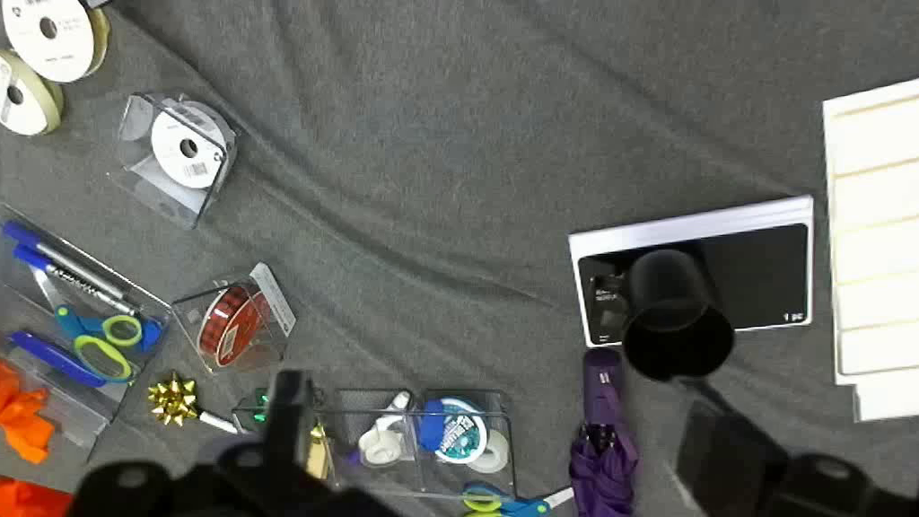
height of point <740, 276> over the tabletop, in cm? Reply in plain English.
Relative to the tabletop, the height of point <740, 276> is 1.9 cm.

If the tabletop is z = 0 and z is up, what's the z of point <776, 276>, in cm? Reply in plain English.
Measured up from the tabletop, point <776, 276> is at 1.8 cm.

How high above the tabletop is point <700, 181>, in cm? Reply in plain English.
Relative to the tabletop, the height of point <700, 181> is 0.0 cm.

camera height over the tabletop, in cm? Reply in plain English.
The lens's height over the tabletop is 61.5 cm.

